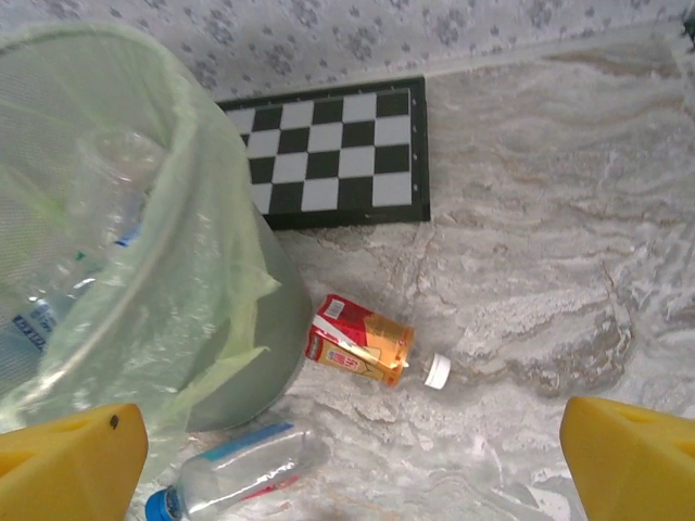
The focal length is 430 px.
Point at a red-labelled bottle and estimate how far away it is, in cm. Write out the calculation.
Location: (365, 341)
Opposite edges: (313, 322), (445, 380)
Apparent size = √((445 - 313)² + (380 - 322)²) = 144 px
Physical size ≈ 12.9 cm
Depth = focal length × physical size / apparent size = 430 × 12.9 / 144 = 38.5 cm
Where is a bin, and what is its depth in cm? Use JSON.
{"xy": [163, 216], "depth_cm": 18.1}
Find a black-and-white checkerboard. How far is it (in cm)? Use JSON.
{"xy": [325, 153], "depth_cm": 49.5}
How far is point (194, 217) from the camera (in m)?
0.189
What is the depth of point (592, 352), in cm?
38.6
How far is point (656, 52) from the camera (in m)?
0.509
